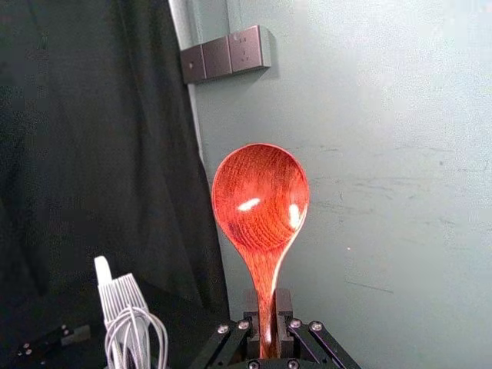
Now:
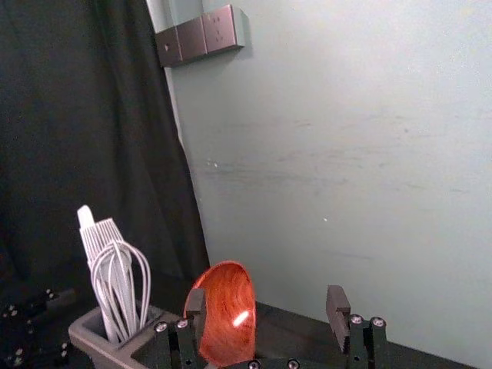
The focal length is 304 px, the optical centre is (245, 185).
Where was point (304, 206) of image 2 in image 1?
[326, 233]
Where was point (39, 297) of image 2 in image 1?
[54, 334]
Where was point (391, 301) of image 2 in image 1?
[417, 340]
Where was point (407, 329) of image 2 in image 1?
out of view
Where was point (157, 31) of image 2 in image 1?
[182, 48]
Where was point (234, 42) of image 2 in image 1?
[260, 63]
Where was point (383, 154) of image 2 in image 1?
[415, 186]
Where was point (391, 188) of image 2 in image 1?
[422, 222]
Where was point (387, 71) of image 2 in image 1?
[422, 100]
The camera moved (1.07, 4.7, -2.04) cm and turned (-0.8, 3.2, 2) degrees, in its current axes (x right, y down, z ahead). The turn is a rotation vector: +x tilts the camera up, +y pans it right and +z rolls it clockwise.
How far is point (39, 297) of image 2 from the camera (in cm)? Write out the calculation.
Same point in image 1: (54, 334)
Lens distortion: small
With the camera's turn undone = (54, 334) rotated by (0.8, -3.2, -2) degrees = (36, 341)
Parallax in y = 341 − 297 = 44 px
Pixels from centre = 341 − 185 = 156 px
Depth = (focal length × move down − pixels from centre × move ahead) / parallax = (304 × 4.7 − 156 × (-2.04)) / 44 = (1428.8 − (-318.24)) / 44 = 1747.04 / 44 = 39.7 cm
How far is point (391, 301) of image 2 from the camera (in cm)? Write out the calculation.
Same point in image 1: (417, 340)
Lens distortion: small
With the camera's turn undone = (417, 340) rotated by (0.8, -3.2, -2) degrees = (399, 325)
Parallax in y = 325 − 301 = 24 px
Pixels from centre = 325 − 185 = 140 px
Depth = (focal length × move down − pixels from centre × move ahead) / parallax = (304 × 4.7 − 140 × (-2.04)) / 24 = (1428.8 − (-285.6)) / 24 = 1714.4 / 24 = 71.4 cm
